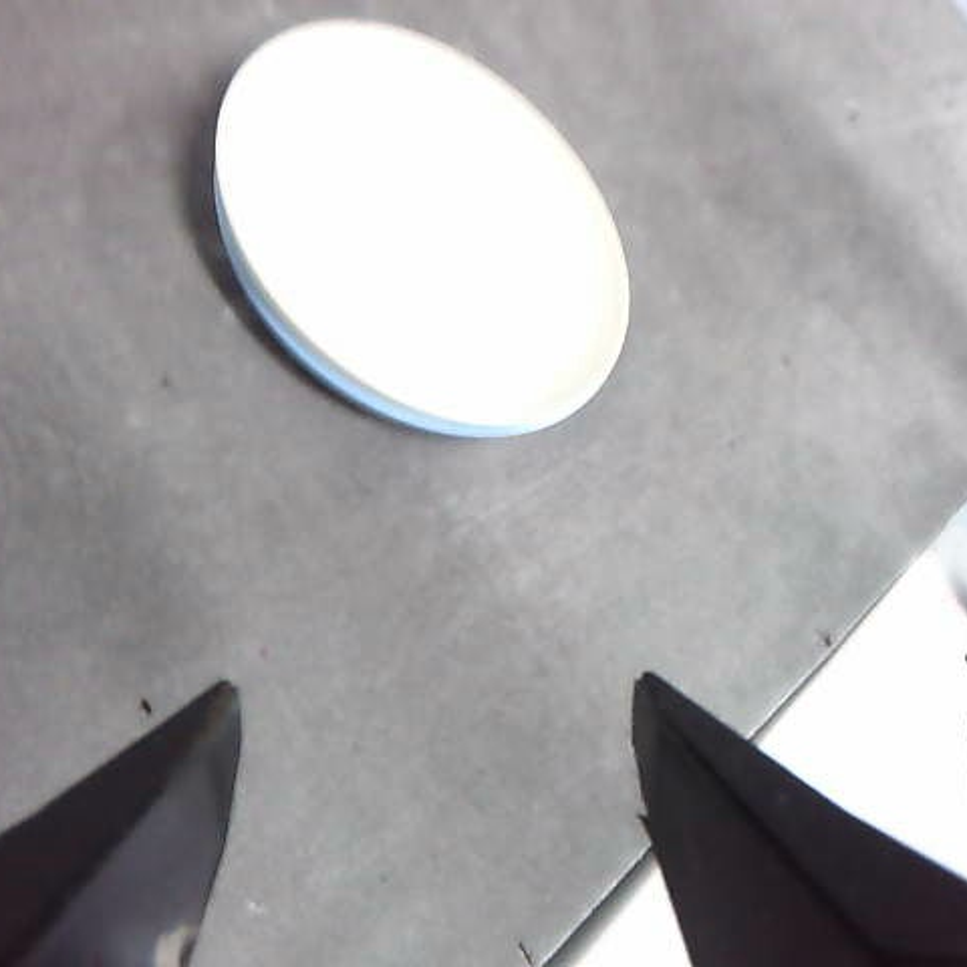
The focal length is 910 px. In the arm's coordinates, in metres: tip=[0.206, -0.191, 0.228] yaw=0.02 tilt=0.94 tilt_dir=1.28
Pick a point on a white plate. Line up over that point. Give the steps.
White plate: pixel (422, 224)
Going straight down, the gripper lands at: (192, 883)
Error right in the picture: about 0.070 m
Error up in the picture: about 0.298 m
Picture right, in the arm's axes = (cos(yaw), sin(yaw)) = (cos(0.02), sin(0.02)) = (1.000, 0.020)
Picture up, in the arm's axes = (-sin(yaw), cos(yaw)) = (-0.020, 1.000)
Move = error right * picture right + error up * picture up = 0.070 * (1.000, 0.020) + 0.298 * (-0.020, 1.000) = (0.064, 0.299) m
Target = tip + move = (0.206, -0.191) + (0.064, 0.299) = (0.270, 0.108) m
Distance to move = sqrt(0.064^2 + 0.299^2) = 0.306 m
Lined up before the move (within 0.02 m)? 0.306 >= 0.02, so no
